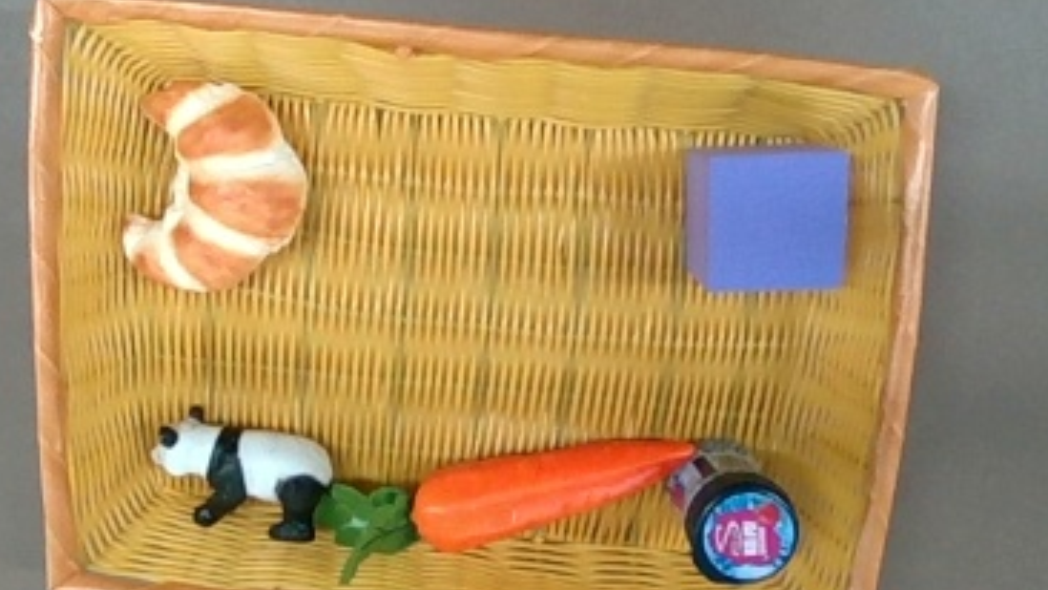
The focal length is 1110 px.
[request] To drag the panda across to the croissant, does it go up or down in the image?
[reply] Up.
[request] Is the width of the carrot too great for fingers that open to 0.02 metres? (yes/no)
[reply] Yes.
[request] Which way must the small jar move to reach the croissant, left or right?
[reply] Left.
